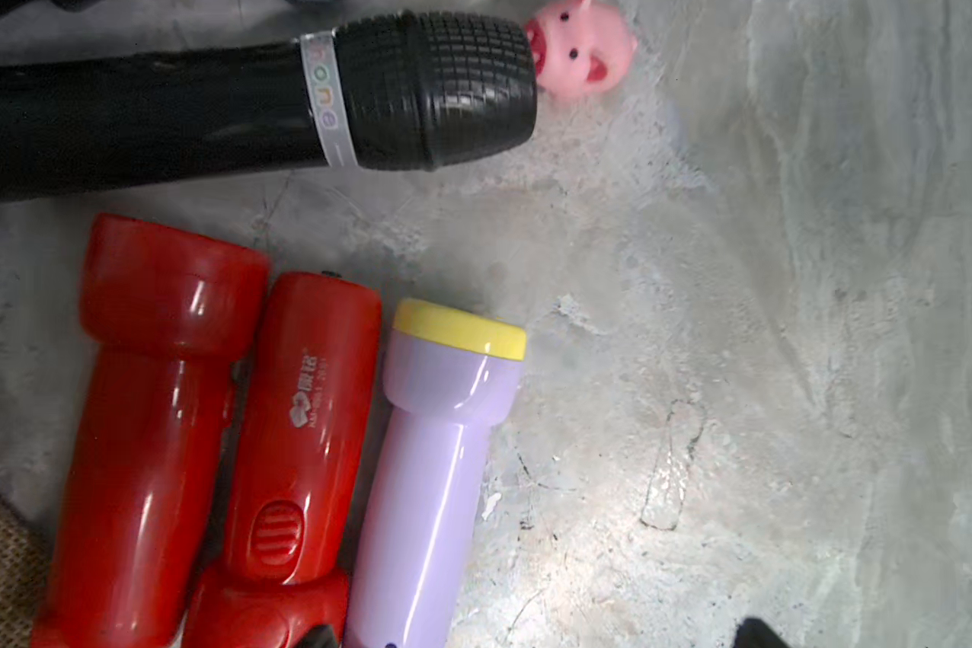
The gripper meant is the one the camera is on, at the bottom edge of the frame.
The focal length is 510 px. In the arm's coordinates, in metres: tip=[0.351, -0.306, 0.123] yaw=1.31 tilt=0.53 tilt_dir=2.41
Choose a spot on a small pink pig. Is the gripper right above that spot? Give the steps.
Small pink pig: pixel (583, 43)
Going straight down, the gripper lands at: (474, 504)
Offset right in the image ~ 0.036 m
Offset up in the image ~ 0.147 m
Image right, in the arm's axes = (cos(yaw), sin(yaw)) = (cos(1.31), sin(1.31)) = (0.258, 0.966)
Image up, in the arm's axes = (-sin(yaw), cos(yaw)) = (-0.966, 0.258)
Move = offset right * image right + offset up * image up = 0.036 * (0.258, 0.966) + 0.147 * (-0.966, 0.258) = (-0.133, 0.073) m
Goal = tip + move = (0.351, -0.306) + (-0.133, 0.073) = (0.218, -0.233) m
Distance to move = sqrt((-0.133)**2 + 0.073**2) = 0.152 m
Lined up (within 0.02 m)? 0.152 >= 0.02, so no
